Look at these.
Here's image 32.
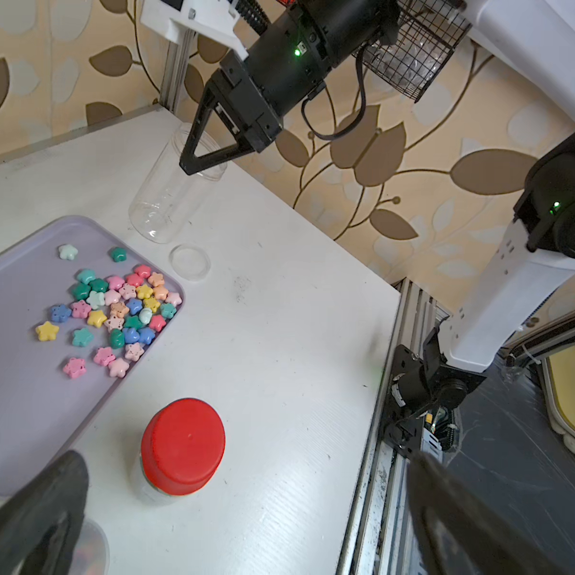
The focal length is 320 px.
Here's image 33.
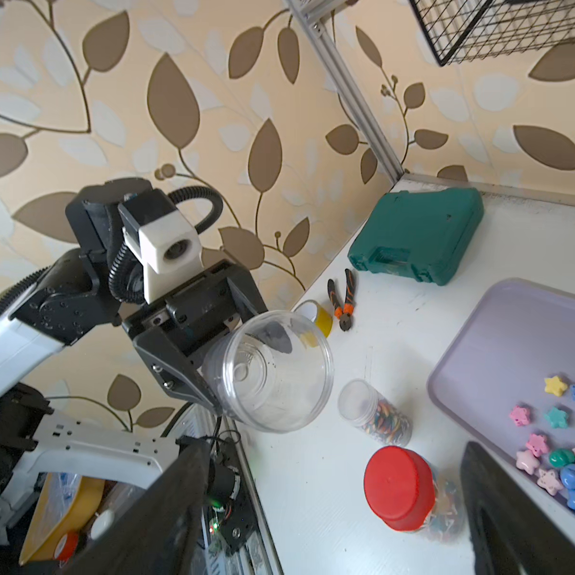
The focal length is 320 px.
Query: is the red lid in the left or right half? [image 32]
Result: Left.
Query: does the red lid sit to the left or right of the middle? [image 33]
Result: Right.
